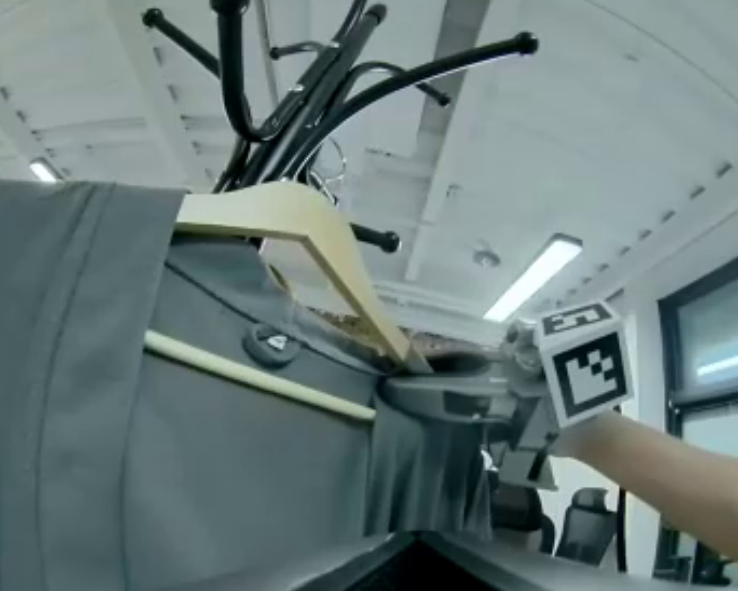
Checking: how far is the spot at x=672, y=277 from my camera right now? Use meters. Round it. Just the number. 1.8
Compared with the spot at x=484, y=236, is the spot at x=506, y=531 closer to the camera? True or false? True.
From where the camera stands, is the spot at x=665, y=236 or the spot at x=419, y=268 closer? spot at x=665, y=236
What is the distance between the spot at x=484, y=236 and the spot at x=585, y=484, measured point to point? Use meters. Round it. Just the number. 2.2
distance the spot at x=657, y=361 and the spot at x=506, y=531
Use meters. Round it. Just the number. 2.0
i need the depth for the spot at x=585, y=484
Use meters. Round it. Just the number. 1.9
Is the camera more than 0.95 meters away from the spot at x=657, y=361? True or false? True.
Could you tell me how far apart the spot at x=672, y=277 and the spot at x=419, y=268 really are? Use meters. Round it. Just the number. 2.0
